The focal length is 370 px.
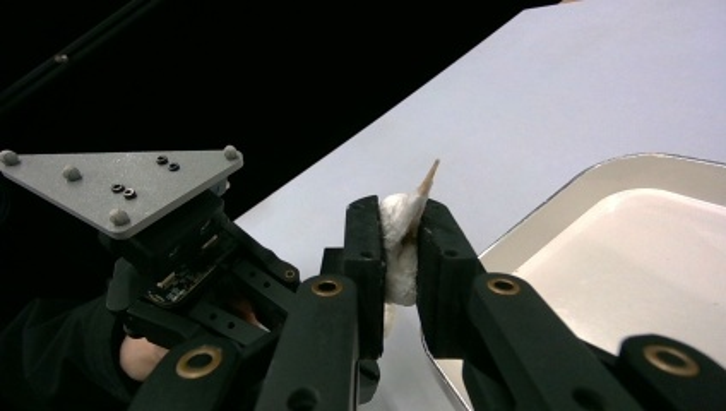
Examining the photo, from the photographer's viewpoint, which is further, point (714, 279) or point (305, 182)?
point (305, 182)

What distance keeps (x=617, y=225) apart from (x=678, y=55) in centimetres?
16.9

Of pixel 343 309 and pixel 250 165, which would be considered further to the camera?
pixel 250 165

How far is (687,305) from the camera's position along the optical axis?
5.54 inches

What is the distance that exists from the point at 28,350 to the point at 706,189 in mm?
437

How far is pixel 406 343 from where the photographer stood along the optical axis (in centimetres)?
20.1

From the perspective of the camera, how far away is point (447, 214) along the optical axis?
0.100 meters

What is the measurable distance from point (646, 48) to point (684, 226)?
7.73 inches

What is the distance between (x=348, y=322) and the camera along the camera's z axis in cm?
6.3

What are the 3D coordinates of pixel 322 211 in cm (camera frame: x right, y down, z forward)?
(-4.0, 0.7, 38.0)

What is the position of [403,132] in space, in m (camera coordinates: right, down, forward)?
(0.046, -0.081, 0.419)

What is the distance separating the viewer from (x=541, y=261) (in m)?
0.192

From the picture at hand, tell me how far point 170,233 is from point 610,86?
1.015 feet

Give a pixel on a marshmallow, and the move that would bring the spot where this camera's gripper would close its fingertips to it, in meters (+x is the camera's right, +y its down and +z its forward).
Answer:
[398,245], offset (0.001, 0.004, -0.013)

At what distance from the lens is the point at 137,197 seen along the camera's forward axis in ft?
0.460

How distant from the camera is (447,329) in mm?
82

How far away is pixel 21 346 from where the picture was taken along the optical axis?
0.286 meters

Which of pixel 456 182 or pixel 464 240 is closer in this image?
pixel 464 240
